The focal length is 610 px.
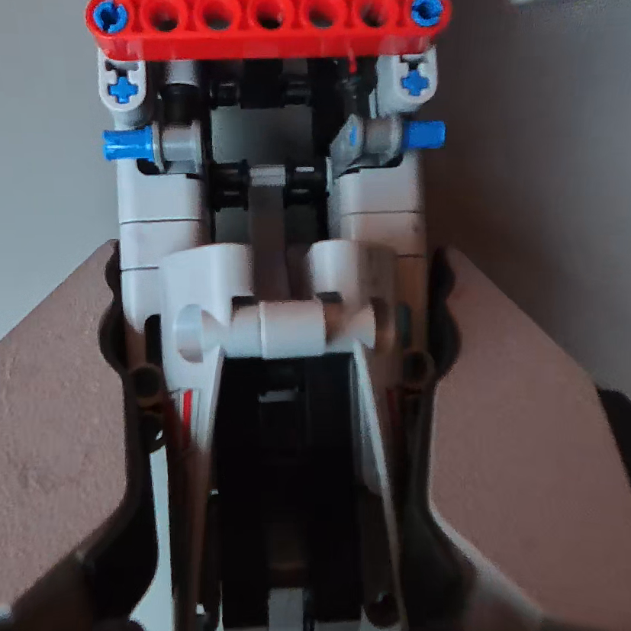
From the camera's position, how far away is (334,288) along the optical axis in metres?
0.094

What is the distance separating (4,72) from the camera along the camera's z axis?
156 millimetres

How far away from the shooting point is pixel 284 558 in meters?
0.108

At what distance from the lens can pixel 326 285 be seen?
9.4 cm

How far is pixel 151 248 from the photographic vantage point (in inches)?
4.07

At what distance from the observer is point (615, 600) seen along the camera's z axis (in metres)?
0.066

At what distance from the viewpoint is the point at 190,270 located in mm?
91

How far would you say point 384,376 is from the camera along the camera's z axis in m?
0.101

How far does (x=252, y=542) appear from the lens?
108 millimetres
